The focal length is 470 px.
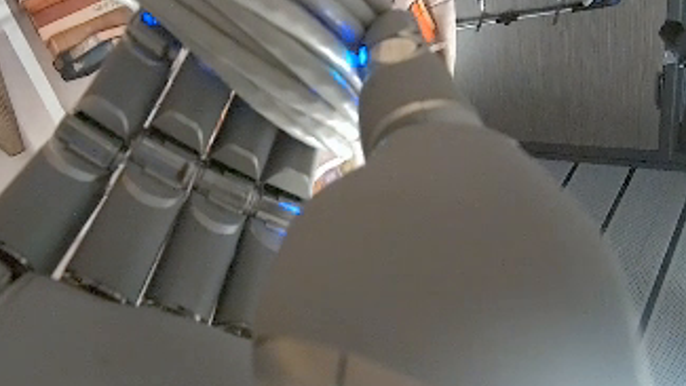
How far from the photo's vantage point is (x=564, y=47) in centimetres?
198.4

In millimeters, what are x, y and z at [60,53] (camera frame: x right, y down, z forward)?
(-380, -174, 568)

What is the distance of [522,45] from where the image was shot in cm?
206.2

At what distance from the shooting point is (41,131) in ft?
1.839

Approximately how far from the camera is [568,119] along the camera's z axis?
2.132 m

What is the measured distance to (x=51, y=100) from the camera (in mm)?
567

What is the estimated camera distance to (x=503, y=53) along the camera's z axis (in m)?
2.126

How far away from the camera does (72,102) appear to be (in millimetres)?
590

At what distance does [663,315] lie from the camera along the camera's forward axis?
154.0 centimetres

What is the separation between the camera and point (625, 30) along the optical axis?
184.9cm

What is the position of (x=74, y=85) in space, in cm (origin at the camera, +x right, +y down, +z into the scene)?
(-37.1, -13.8, 58.9)
